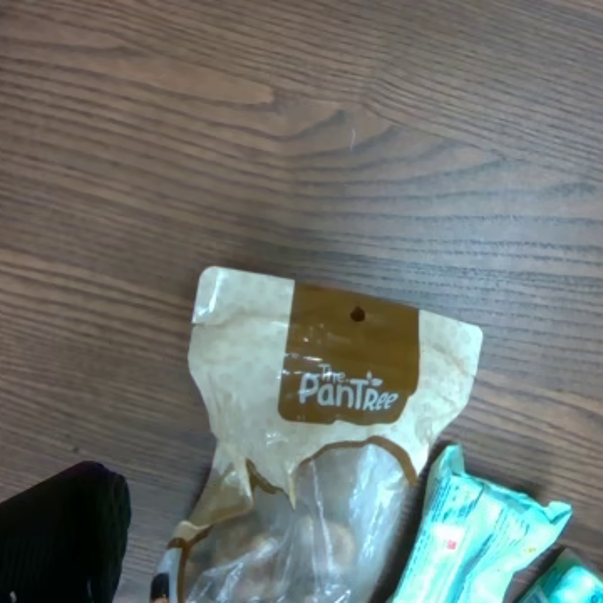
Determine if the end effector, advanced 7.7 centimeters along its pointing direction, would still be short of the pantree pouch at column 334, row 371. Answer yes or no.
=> yes
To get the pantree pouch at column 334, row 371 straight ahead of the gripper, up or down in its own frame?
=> down
